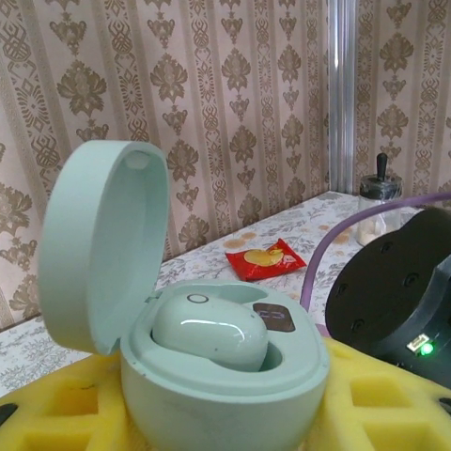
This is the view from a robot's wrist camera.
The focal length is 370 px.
1. hey which is further back, the jar or the charging case
The jar
2. Sanity check: how long is the seated earbud really in millimetres?
21 millimetres
3. Who's farther from the camera here, the red packet or the lid located at (117, 260)?
The red packet
